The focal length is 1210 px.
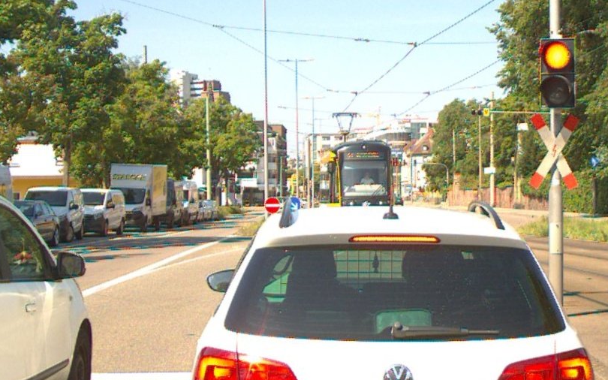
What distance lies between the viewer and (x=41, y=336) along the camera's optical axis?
716 cm

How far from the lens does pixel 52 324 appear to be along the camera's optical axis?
752cm

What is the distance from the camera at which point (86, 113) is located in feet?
182

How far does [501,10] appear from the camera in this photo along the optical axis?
195 ft

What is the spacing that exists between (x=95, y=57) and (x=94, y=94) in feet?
7.15

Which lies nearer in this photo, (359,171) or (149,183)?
(359,171)

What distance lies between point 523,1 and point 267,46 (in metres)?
15.1

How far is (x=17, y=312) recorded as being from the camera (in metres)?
6.68

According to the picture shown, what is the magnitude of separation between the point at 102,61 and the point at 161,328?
43.5m

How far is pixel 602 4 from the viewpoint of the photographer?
55.3 m

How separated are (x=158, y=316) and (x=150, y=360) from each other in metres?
4.16

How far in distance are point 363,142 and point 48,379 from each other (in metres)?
42.7

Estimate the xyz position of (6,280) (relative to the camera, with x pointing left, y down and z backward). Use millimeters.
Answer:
(1620, 472, -6713)

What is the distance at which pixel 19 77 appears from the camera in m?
46.8

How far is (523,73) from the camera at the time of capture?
58.3 m

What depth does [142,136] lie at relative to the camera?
2616 inches

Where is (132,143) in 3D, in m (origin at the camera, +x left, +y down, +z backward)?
(9.07, -2.34, -64.99)

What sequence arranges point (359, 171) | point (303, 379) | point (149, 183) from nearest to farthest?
1. point (303, 379)
2. point (359, 171)
3. point (149, 183)

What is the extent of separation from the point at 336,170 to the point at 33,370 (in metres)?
41.7

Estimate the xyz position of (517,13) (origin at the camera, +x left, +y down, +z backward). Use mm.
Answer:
(-10192, -8013, -57429)

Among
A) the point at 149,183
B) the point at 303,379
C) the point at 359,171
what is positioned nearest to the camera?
the point at 303,379

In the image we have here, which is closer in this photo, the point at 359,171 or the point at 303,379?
the point at 303,379
